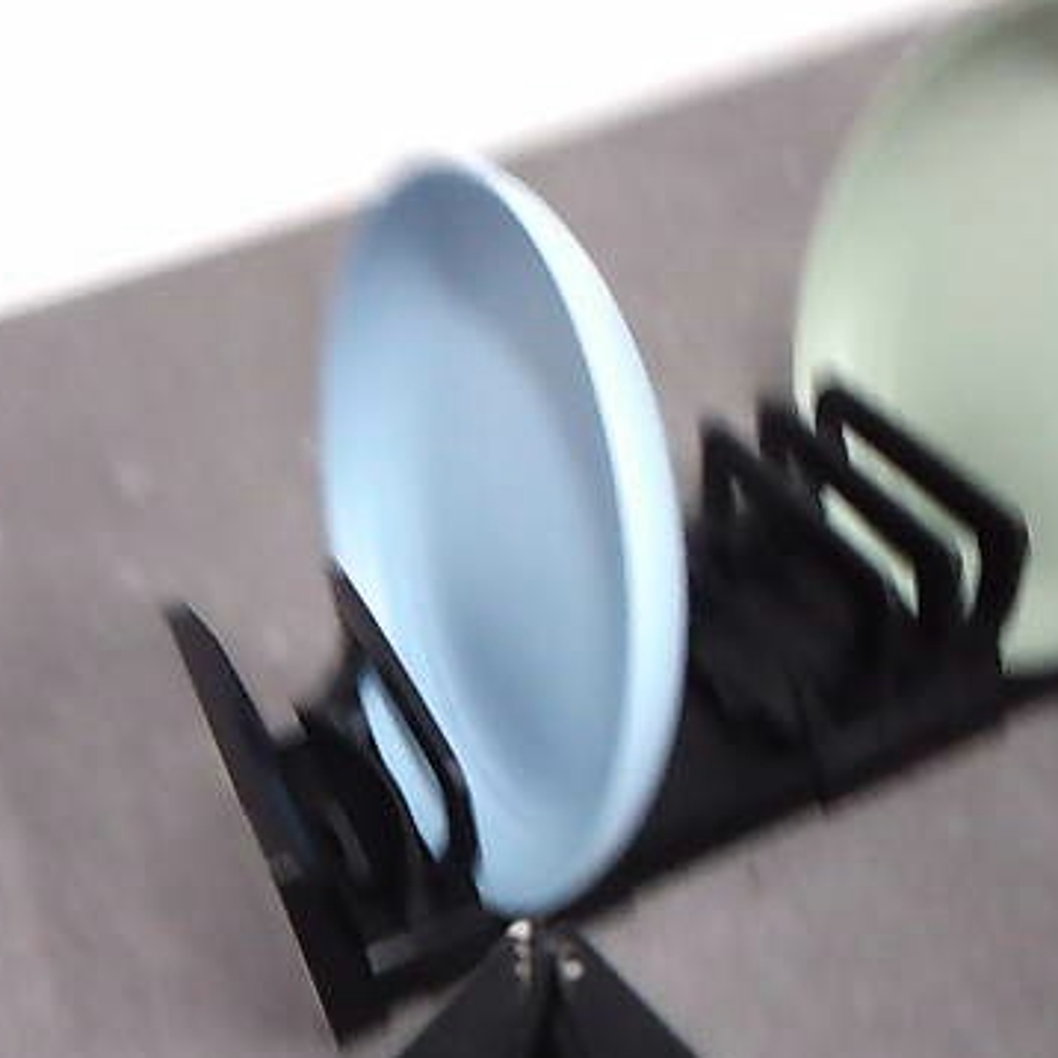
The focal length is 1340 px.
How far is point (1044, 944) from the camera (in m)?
0.383
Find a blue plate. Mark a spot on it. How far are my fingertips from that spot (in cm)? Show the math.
Where the fingertips would meet: pixel (544, 970), depth ≈ 13.3 cm
Blue plate: pixel (500, 530), depth ≈ 40.0 cm
Forward = object depth − fingertip depth = 40.0 − 13.3 = 26.7 cm
Right of the fingertips ≈ -1.3 cm
Down from the fingertips ≈ -7.7 cm
Distance = √(forward² + right² + down²) = √(26.7² + (-1.3)² + (-7.7)²) = 27.8 cm
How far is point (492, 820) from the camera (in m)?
0.398
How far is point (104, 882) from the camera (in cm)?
44.1
